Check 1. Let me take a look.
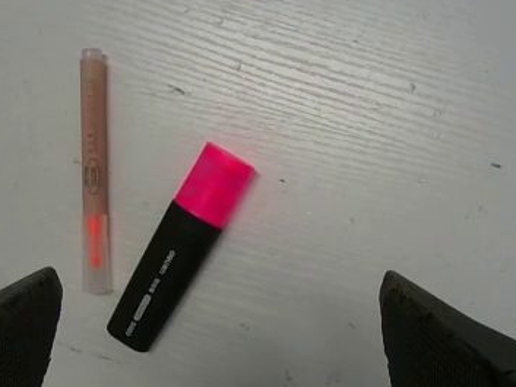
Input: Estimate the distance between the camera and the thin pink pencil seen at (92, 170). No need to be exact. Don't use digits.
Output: twenty-eight centimetres
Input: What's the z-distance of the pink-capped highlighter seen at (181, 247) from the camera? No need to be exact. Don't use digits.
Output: twenty-six centimetres
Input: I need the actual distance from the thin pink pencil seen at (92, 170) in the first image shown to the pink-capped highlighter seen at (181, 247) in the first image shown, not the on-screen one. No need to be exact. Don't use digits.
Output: six centimetres
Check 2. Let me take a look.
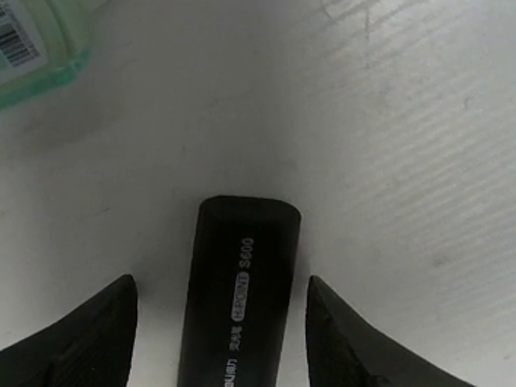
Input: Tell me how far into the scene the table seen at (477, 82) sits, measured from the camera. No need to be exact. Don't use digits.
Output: thirteen centimetres
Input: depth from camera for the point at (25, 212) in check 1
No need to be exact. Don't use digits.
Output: twenty-nine centimetres
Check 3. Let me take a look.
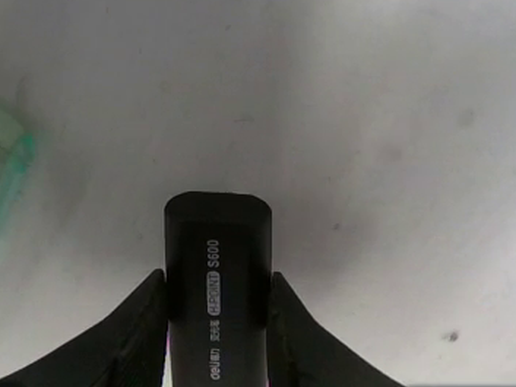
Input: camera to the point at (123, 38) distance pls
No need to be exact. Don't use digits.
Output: twelve centimetres
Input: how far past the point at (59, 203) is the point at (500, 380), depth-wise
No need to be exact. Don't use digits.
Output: three centimetres
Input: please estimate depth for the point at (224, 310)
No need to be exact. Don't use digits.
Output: thirteen centimetres
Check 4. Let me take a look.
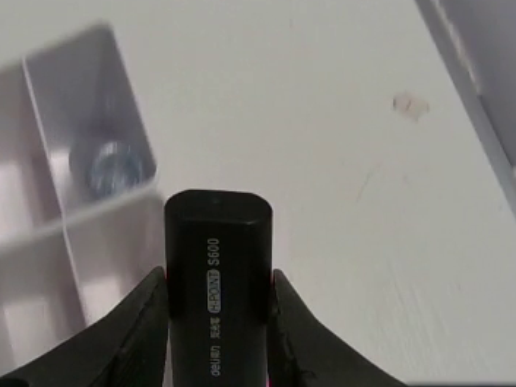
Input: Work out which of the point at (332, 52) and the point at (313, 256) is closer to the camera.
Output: the point at (313, 256)
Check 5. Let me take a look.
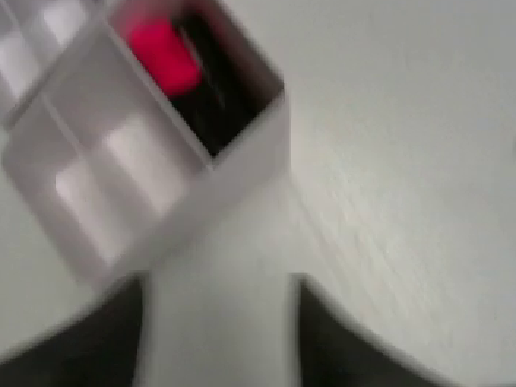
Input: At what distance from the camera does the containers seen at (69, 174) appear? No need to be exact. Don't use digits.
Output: thirty-nine centimetres
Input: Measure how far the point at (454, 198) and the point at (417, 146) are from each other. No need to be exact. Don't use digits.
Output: four centimetres
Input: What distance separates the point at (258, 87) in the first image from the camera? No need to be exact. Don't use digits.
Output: twenty-eight centimetres
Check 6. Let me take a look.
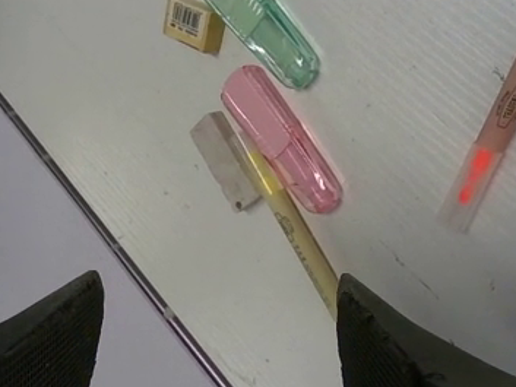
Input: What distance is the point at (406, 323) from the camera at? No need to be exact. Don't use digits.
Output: eleven centimetres
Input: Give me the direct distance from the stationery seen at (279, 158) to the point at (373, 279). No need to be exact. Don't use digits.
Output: eight centimetres
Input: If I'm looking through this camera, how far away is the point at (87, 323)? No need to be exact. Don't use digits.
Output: thirteen centimetres
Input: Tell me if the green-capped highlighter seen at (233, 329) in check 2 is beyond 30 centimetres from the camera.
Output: nope
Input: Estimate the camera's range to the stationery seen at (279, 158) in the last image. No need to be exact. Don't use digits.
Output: twenty-nine centimetres
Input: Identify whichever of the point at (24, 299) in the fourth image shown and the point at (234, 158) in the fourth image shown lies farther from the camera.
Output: the point at (234, 158) in the fourth image shown
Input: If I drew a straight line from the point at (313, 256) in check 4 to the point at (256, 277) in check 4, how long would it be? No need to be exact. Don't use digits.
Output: twenty-nine centimetres
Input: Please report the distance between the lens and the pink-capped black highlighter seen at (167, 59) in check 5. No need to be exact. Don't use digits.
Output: thirty centimetres
